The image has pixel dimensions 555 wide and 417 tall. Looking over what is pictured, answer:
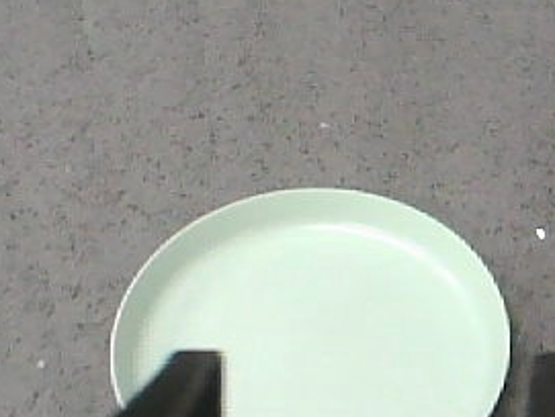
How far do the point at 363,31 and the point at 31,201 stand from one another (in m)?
0.248

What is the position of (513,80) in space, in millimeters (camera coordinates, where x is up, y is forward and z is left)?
(82, 632, -150)

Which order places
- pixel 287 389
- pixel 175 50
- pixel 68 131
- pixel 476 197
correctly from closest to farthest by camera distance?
pixel 287 389 → pixel 476 197 → pixel 68 131 → pixel 175 50

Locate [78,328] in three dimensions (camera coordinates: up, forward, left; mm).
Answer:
(-57, 504, 95)

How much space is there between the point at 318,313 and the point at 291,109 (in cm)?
16.5

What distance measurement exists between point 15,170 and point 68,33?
0.137 meters

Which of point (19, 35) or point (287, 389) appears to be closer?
point (287, 389)

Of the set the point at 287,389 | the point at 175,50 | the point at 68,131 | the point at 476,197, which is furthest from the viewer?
the point at 175,50

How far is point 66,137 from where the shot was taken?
60.9 cm

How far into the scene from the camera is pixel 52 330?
503 mm

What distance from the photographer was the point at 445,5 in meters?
0.696

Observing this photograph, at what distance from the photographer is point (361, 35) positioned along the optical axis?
2.213 ft

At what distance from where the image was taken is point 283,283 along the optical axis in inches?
20.34

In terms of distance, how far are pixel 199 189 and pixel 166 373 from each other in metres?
0.466

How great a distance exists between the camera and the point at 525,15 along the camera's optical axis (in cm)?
68.5

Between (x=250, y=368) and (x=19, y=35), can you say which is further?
(x=19, y=35)

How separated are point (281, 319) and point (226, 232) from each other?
0.207 feet

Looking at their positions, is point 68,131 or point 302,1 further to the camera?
point 302,1

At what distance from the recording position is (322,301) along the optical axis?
0.507 meters

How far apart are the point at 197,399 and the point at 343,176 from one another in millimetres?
477

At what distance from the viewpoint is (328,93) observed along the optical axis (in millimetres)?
631

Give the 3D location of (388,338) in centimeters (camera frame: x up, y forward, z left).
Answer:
(-6.3, 48.8, -5.4)

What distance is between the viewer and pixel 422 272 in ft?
1.697
